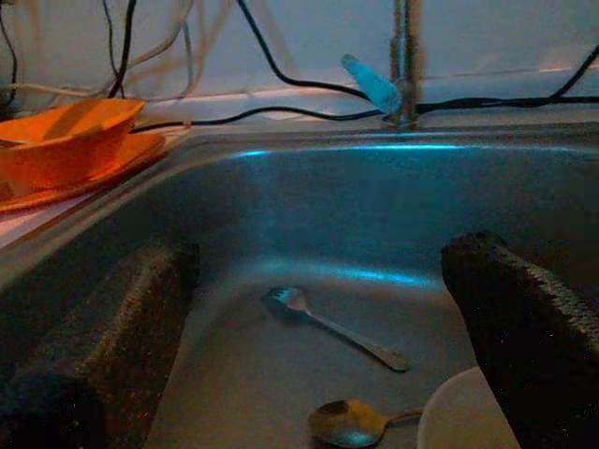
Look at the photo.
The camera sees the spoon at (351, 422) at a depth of 31.8 centimetres.
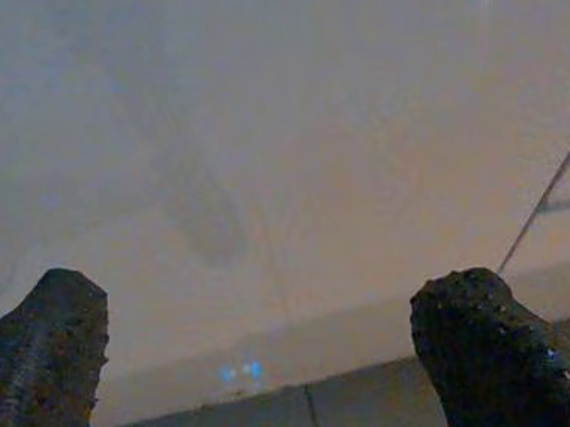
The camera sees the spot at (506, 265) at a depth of 42.5 centimetres.
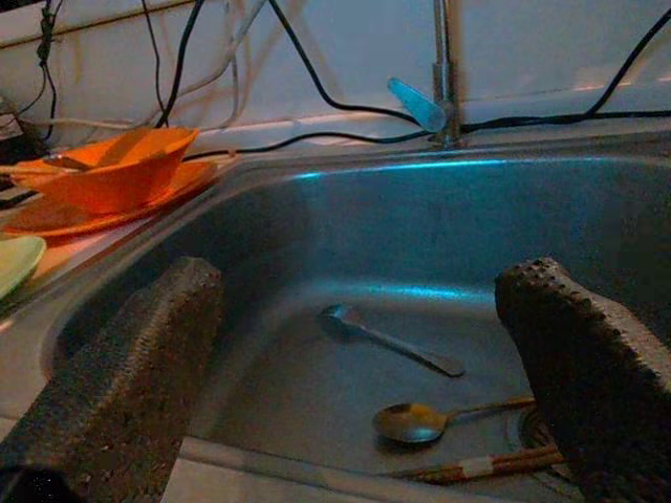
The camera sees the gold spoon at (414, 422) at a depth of 37.3 centimetres.
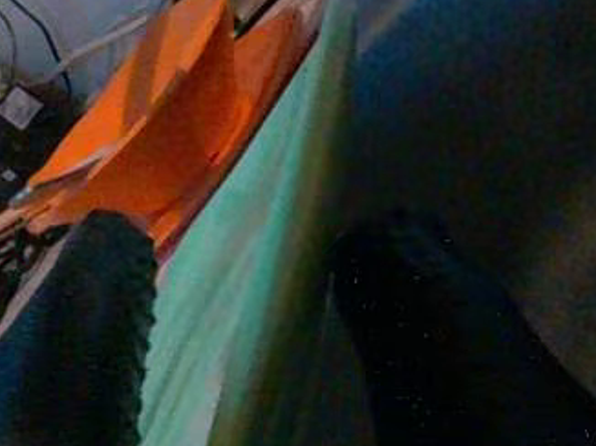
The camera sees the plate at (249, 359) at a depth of 8.3 centimetres.
